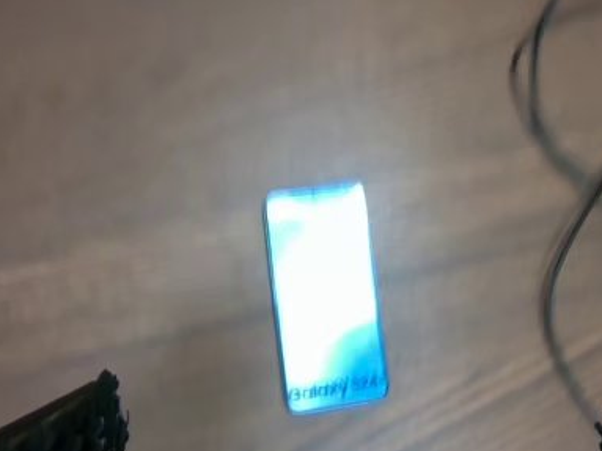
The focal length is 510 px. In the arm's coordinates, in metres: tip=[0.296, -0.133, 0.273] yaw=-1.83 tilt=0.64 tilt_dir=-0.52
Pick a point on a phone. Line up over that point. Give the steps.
Phone: pixel (330, 344)
Spot straight below the gripper: (293, 335)
Error right in the picture ~ 0.027 m
Error up in the picture ~ -0.006 m
Picture right, in the arm's axes = (cos(yaw), sin(yaw)) = (cos(-1.83), sin(-1.83)) = (-0.256, -0.967)
Picture up, in the arm's axes = (-sin(yaw), cos(yaw)) = (0.967, -0.256)
Move = error right * picture right + error up * picture up = 0.027 * (-0.256, -0.967) + (-0.006) * (0.967, -0.256) = (-0.013, -0.025) m
Goal = tip + move = (0.296, -0.133) + (-0.013, -0.025) = (0.283, -0.158) m
Length of the move = sqrt((-0.013)**2 + (-0.025)**2) = 0.028 m
Lined up already (within 0.02 m)? 0.028 >= 0.02, so no
